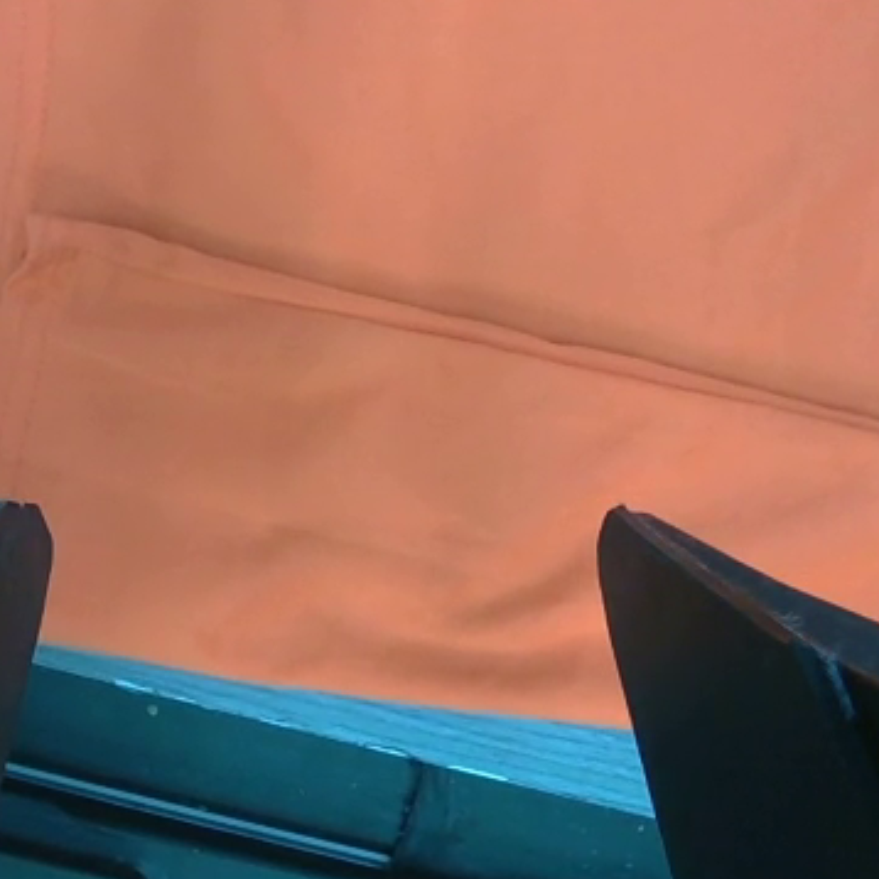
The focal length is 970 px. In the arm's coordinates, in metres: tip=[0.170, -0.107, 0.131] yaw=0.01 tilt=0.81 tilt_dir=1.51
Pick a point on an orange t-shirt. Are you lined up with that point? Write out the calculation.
Orange t-shirt: at (465, 187)
Going straight down, the gripper lands at: (293, 459)
Error right in the picture: about 0.048 m
Error up in the picture: about 0.074 m
Picture right, in the arm's axes = (cos(yaw), sin(yaw)) = (cos(0.01), sin(0.01)) = (1.000, 0.010)
Picture up, in the arm's axes = (-sin(yaw), cos(yaw)) = (-0.010, 1.000)
Move = error right * picture right + error up * picture up = 0.048 * (1.000, 0.010) + 0.074 * (-0.010, 1.000) = (0.047, 0.074) m
Target = tip + move = (0.170, -0.107) + (0.047, 0.074) = (0.217, -0.033) m
Distance to move = sqrt(0.047^2 + 0.074^2) = 0.088 m
Lined up (within 0.02 m)? 0.088 >= 0.02, so no
